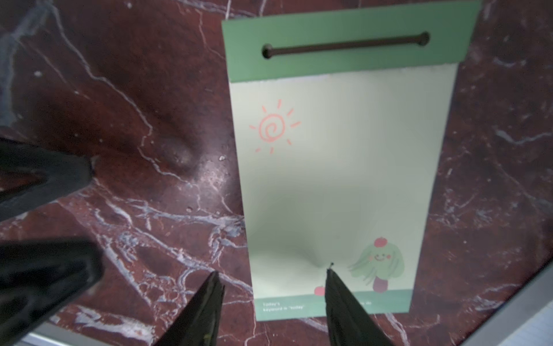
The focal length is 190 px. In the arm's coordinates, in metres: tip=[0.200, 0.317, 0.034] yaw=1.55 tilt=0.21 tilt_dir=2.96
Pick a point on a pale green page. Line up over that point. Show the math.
Pale green page: at (337, 183)
Going straight down, the gripper lands at: (272, 265)
Error right in the image ≈ 0.030 m
Error up in the image ≈ 0.045 m
Image right, in the arm's axes = (cos(yaw), sin(yaw)) = (cos(1.55), sin(1.55)) = (0.021, 1.000)
Image up, in the arm's axes = (-sin(yaw), cos(yaw)) = (-1.000, 0.021)
Move = error right * image right + error up * image up = 0.030 * (0.021, 1.000) + 0.045 * (-1.000, 0.021) = (-0.044, 0.031) m
Target = tip + move = (0.200, 0.317) + (-0.044, 0.031) = (0.156, 0.348) m
Length of the move = sqrt((-0.044)^2 + 0.031^2) = 0.054 m
Lined up before the move (within 0.02 m)? 0.054 >= 0.02, so no
